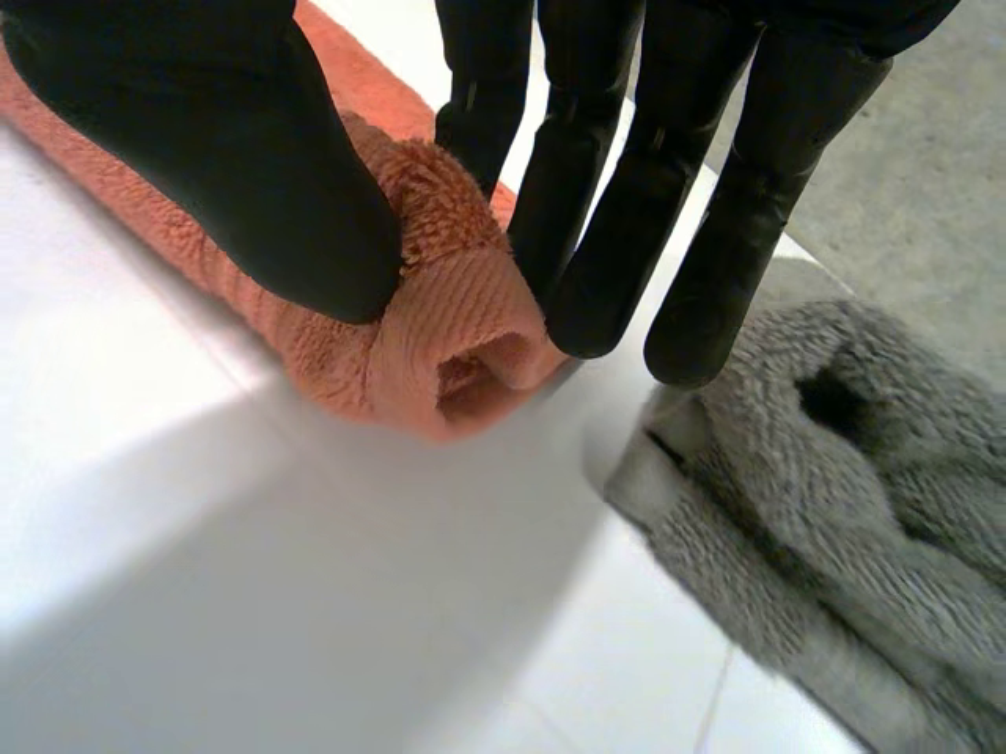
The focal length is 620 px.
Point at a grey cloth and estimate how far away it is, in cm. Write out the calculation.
Position in the image: (819, 490)
Endpoints: (760, 663), (977, 382)
Span in pixels = √((977 − 760)² + (663 − 382)²) = 355 px
True span ≈ 9.5 cm
Distance from the camera = focal length × true span / span in pixels = 620 × 9.5 / 355 = 16.6 cm
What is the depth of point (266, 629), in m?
0.117
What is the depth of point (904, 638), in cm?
16.1
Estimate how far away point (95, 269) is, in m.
0.148
